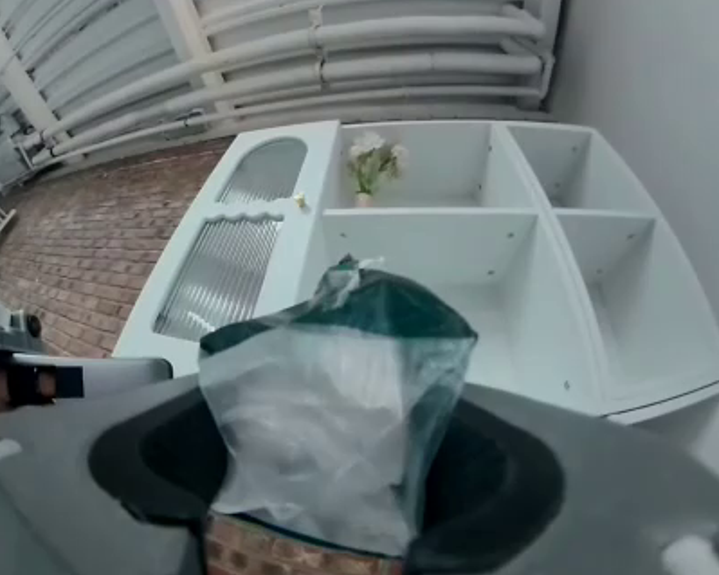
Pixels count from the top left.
What's the distance from my viewpoint to point (523, 220)?
Point (523, 220) sits about 464mm away.

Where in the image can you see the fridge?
I don't see a fridge.

From this vantage point, how far off is point (521, 370)?
The depth is 511mm.

Any pack in view? Answer yes or no.
Yes

